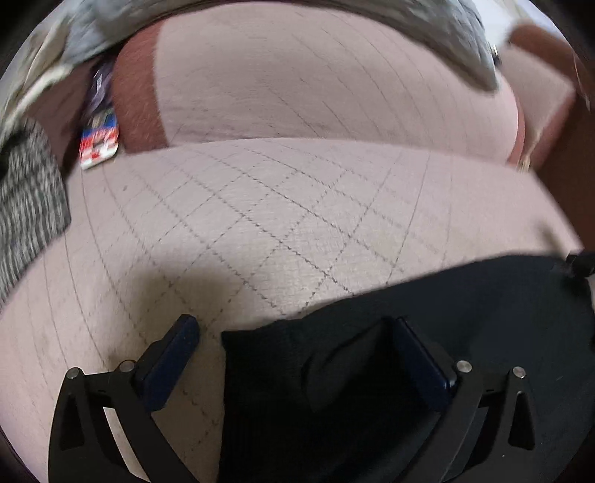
Prompt: Can you tell if the quilted pink sofa seat at pixel (298,208) is closer to the camera than the backrest cushion at pixel (316,82)? Return a boolean.
Response: true

Prompt: Report the point-to-point distance between the quilted pink sofa seat at pixel (298,208) and the spot at (257,192).
Response: 3.7 cm

Prompt: Distance of the spot at (257,192) from the lens?
Response: 17.5 cm

Prompt: Estimate depth: the spot at (428,207).
Response: 17.8 cm

